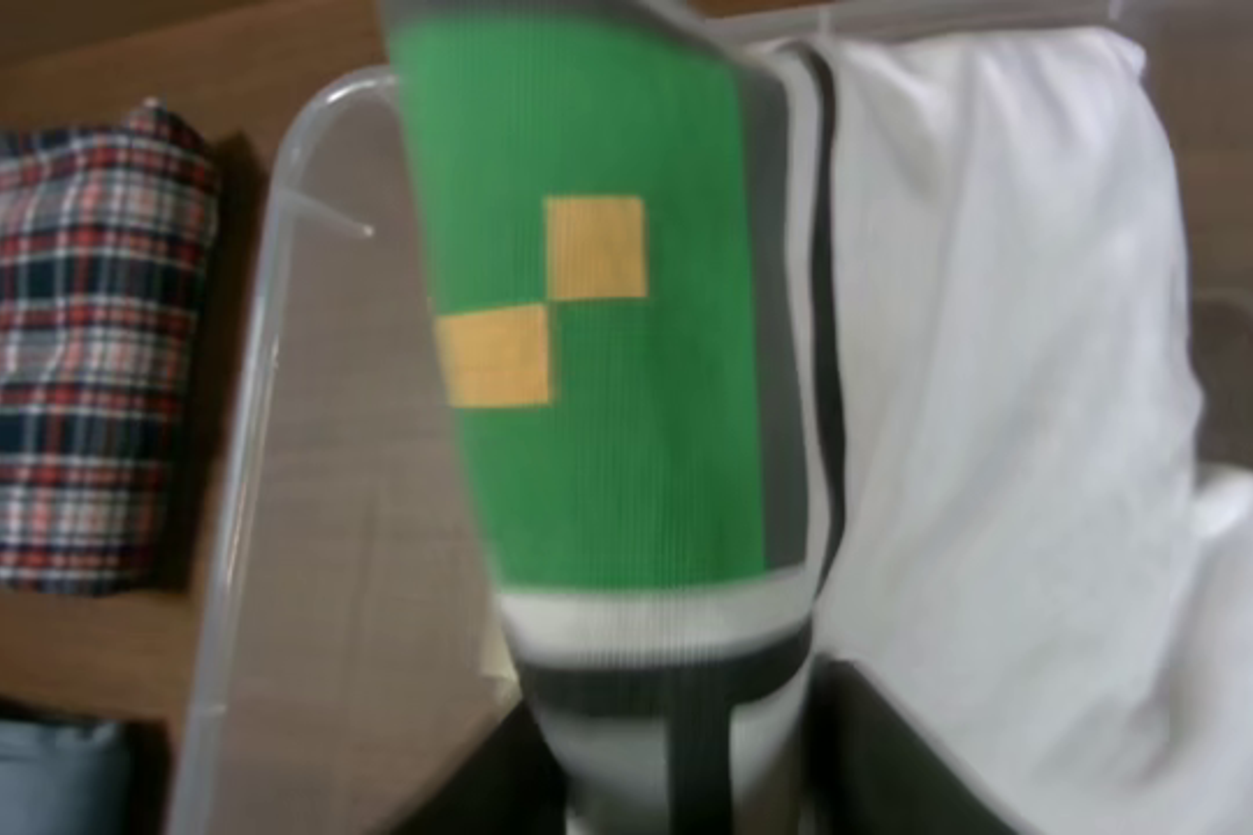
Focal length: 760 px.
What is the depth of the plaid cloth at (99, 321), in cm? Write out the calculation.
Actual size ~ 21.0 cm
Edges: (99, 128), (99, 592)
Apparent size = 592 - 128 = 464 px
Distance = focal length * actual size / apparent size = 760 * 21.0 / 464 = 34.4 cm
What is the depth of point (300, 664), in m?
0.209
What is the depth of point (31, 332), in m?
0.339
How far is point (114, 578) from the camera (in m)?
0.334
